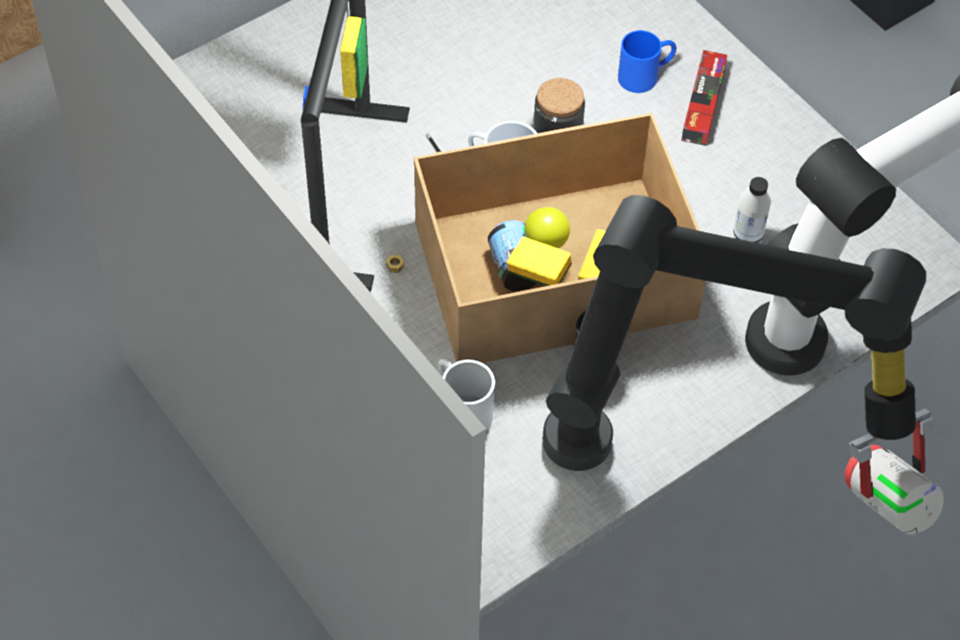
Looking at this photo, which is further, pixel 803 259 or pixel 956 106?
pixel 956 106

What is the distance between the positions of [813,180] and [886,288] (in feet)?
1.100

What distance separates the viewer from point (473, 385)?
9.407 ft

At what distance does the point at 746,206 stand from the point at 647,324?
0.252 m

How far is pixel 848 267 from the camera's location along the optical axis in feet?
7.805

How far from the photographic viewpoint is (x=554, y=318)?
9.448ft

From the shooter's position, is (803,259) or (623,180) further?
(623,180)

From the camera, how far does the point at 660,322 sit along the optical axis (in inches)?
116.84

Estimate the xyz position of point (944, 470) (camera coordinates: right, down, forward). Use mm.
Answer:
(943, 306, 3751)

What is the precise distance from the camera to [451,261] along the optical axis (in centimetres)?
304.1

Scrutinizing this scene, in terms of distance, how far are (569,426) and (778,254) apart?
52.3 cm

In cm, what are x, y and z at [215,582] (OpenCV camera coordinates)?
(-51.3, 51.0, 358.5)

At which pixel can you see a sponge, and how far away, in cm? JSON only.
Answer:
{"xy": [353, 57], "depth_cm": 289.8}

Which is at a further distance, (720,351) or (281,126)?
(281,126)

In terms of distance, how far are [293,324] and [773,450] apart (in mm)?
1439

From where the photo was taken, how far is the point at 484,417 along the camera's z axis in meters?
2.820

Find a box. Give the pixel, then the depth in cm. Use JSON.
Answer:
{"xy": [704, 98], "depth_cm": 320.6}

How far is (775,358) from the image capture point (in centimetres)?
290.4

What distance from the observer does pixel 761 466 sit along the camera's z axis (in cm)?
375.0
